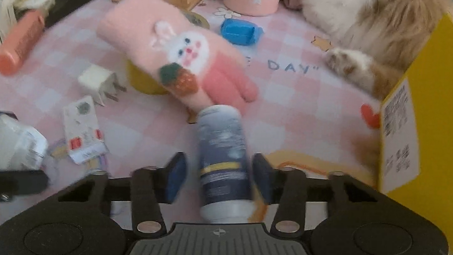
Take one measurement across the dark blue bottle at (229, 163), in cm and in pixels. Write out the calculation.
True size ~ 2.7 cm
Edge pixels: (198, 165), (249, 162)
Apparent size = sqrt((249 - 198)**2 + (165 - 162)**2) = 51 px
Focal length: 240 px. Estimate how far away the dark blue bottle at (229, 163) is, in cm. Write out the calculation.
Distance = focal length * true size / apparent size = 240 * 2.7 / 51 = 12.7 cm
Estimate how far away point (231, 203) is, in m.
0.104
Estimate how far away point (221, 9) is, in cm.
32.6
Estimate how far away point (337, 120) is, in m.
0.201
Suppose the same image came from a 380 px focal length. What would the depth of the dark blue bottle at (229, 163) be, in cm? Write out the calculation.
Distance = focal length * true size / apparent size = 380 * 2.7 / 51 = 20.1 cm
